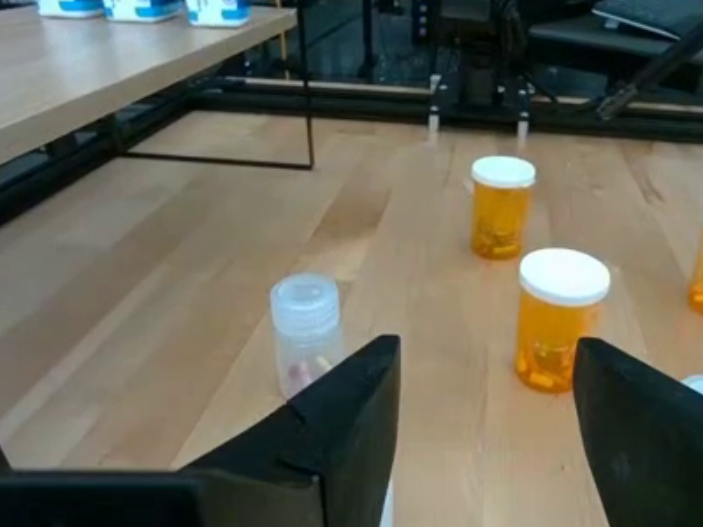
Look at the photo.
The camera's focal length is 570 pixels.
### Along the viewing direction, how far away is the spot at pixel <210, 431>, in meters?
0.289 m

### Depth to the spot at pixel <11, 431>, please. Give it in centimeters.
29.6 cm

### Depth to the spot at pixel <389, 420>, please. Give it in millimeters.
92 mm

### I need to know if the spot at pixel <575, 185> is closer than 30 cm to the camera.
nope

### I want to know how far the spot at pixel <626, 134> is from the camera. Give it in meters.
0.656 m

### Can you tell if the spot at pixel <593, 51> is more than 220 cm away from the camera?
nope

